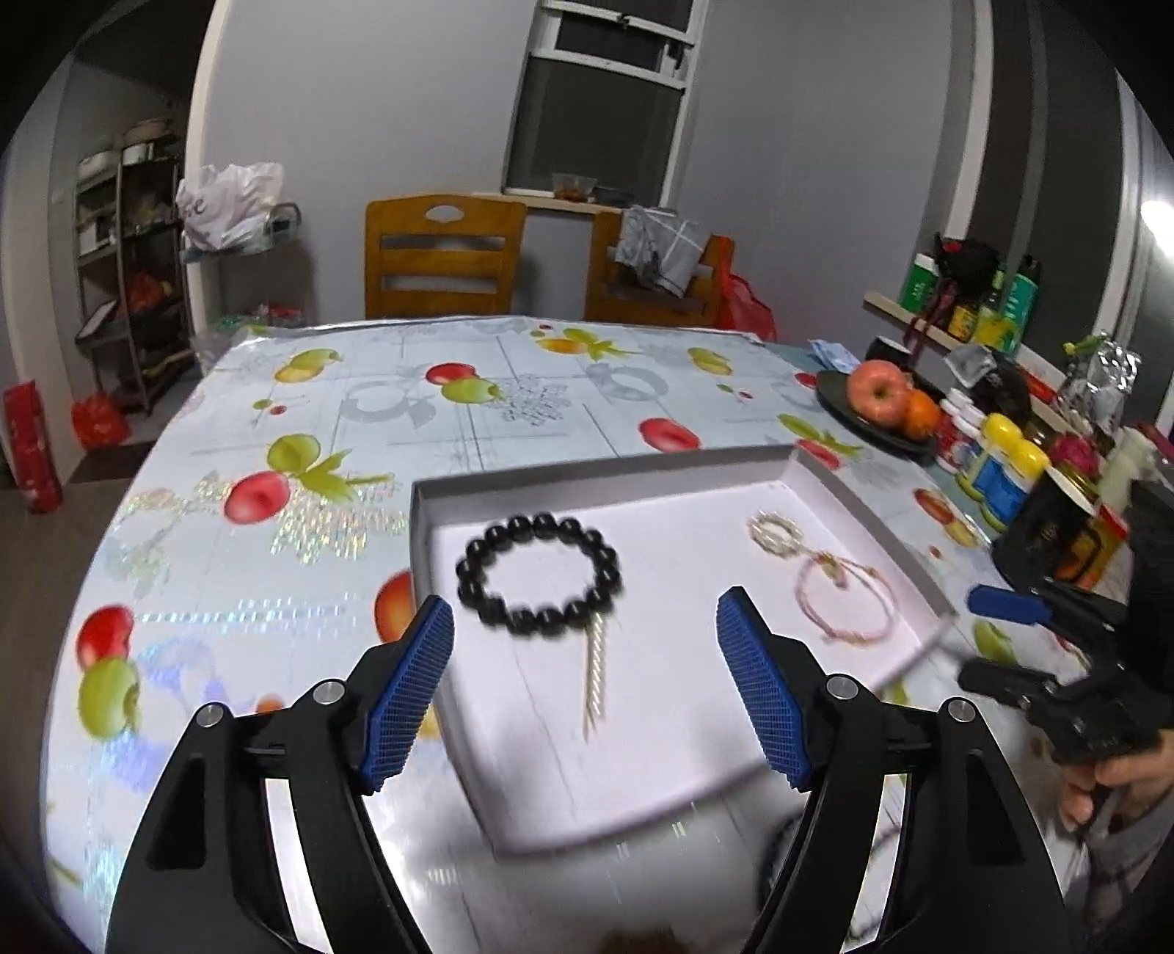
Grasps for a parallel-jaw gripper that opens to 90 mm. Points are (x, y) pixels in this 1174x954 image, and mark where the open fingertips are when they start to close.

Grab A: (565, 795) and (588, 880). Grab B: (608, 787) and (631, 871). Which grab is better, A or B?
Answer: B

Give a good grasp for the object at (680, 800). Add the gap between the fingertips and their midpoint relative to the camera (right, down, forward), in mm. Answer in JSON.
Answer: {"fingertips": [[633, 790], [656, 846]], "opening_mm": 28, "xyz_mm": [23, 133, 144]}

